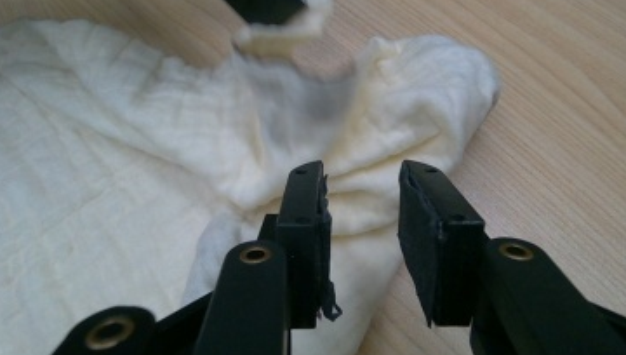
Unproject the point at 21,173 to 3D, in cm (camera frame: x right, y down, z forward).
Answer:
(-12.9, -0.2, 17.2)

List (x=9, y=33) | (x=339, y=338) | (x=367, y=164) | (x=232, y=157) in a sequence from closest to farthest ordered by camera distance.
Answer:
(x=339, y=338), (x=367, y=164), (x=232, y=157), (x=9, y=33)

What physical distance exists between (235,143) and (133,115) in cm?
5.0

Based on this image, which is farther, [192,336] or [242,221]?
[242,221]

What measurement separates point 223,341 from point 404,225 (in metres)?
0.05

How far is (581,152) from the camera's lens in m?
0.16

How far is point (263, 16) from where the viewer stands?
0.14 meters

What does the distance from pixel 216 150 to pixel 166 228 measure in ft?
0.12

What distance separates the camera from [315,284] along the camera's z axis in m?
0.07

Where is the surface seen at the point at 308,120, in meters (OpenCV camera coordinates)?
(-0.002, -0.024, 0.157)

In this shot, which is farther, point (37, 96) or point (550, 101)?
point (37, 96)

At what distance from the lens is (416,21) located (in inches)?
7.70

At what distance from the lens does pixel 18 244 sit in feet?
0.52

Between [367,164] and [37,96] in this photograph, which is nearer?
[367,164]

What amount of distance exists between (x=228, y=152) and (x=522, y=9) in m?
0.17

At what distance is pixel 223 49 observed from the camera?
0.20 m

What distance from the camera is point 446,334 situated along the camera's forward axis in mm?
131

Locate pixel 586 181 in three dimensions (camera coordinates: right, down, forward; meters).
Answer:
(0.113, 0.002, 0.150)

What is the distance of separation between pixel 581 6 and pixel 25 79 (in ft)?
0.97

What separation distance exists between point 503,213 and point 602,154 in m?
0.05

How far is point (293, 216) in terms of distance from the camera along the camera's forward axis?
0.07 meters

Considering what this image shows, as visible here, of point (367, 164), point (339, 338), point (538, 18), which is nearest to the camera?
point (339, 338)

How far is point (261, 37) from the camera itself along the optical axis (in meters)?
0.15
